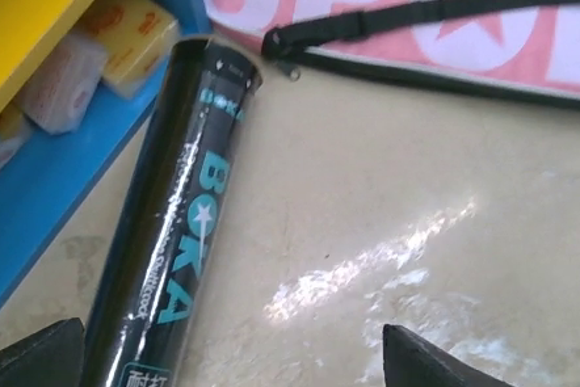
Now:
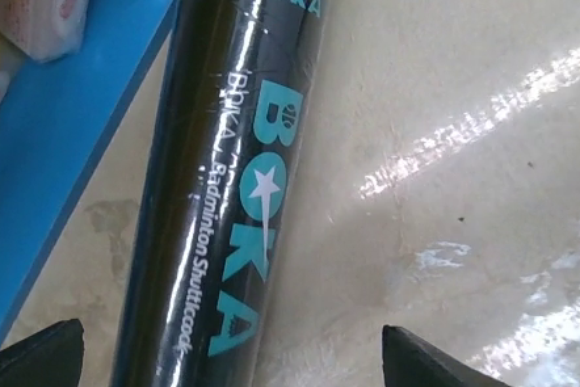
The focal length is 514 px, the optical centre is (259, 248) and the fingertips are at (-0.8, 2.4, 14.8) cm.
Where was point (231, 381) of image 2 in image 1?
[170, 347]
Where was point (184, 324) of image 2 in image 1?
[143, 299]
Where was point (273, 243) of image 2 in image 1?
[206, 255]
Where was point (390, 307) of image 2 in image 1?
[282, 314]
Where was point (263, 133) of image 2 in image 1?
[204, 183]
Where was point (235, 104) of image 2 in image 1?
[189, 162]
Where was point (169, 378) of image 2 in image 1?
[129, 338]
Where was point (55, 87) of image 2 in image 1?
[53, 153]
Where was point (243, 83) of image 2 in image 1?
[195, 151]
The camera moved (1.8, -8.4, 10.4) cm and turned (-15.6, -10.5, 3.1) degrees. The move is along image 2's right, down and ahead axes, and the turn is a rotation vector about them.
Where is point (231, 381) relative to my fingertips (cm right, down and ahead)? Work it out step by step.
In image 1: (170, 347)
Lens distortion: small
Without the rotation = (170, 347) rotated by (15.6, 10.5, -3.1) degrees = (268, 207)
Parallax in y = 207 - 381 = -174 px
Pixels from centre = 207 - 248 = -41 px
Depth = (focal length * move down - pixels from centre * move ahead) / parallax = (514 * (-8.4) - (-41) * 10.4) / (-174) = (-4317.6 - (-426.4)) / (-174) = -3891.2 / (-174) = 22.4 cm
Right of the camera = (x - centre x) * depth / focal length = (231 - 259) * 22.4 / 514 = -1.2 cm
Down from the camera = (y - centre y) * depth / focal length = (381 - 248) * 22.4 / 514 = 5.8 cm
From the fingertips = (right, down, depth) - fingertips = (-1.2, 5.8, 22.4) - (-0.8, 2.4, 14.8) = (-0.4, 3.4, 7.6) cm
If I closed now, would that point be between the fingertips? no
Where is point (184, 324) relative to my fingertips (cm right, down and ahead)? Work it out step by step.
In image 1: (143, 299)
Lens distortion: small
Without the rotation = (143, 299) rotated by (15.6, 10.5, -3.1) degrees = (238, 162)
Parallax in y = 162 - 324 = -162 px
Pixels from centre = 162 - 248 = -86 px
Depth = (focal length * move down - pixels from centre * move ahead) / parallax = (514 * (-8.4) - (-86) * 10.4) / (-162) = (-4317.6 - (-894.4)) / (-162) = -3423.2 / (-162) = 21.1 cm
Right of the camera = (x - centre x) * depth / focal length = (184 - 259) * 21.1 / 514 = -3.1 cm
Down from the camera = (y - centre y) * depth / focal length = (324 - 248) * 21.1 / 514 = 3.1 cm
From the fingertips = (right, down, depth) - fingertips = (-3.1, 3.1, 21.1) - (-0.8, 2.4, 14.8) = (-2.3, 0.7, 6.3) cm
If I closed now, would that point be between the fingertips? no
